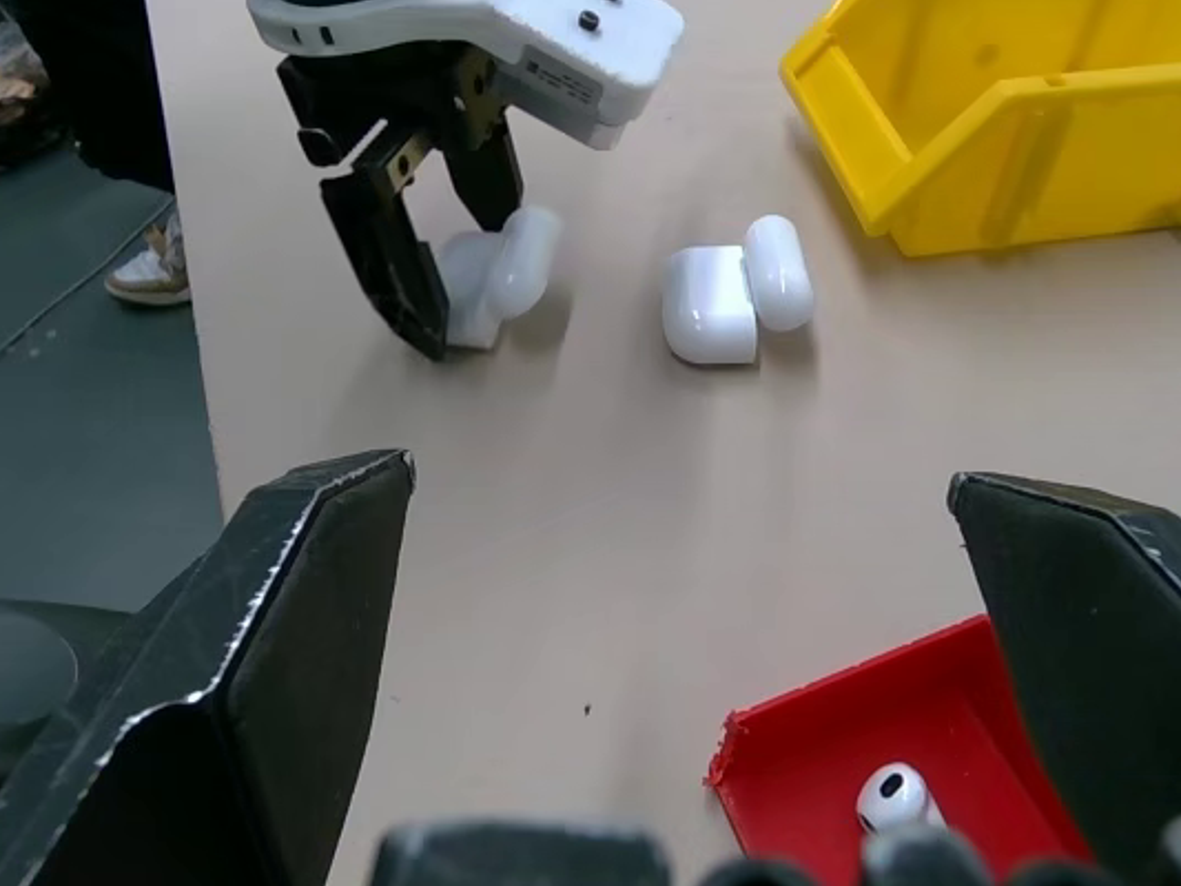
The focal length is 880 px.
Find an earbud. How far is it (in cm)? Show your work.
Pixel: (894, 798)
Edges: (858, 801), (929, 792)
Size in the image = sqrt((929 - 858)^2 + (801 - 792)^2) = 72 px
Actual size: about 1.6 cm
Distance = focal length * actual size / size in the image = 880 * 1.6 / 72 = 19.6 cm
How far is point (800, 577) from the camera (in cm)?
24.5
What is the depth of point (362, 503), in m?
0.083
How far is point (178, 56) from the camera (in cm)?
45.4
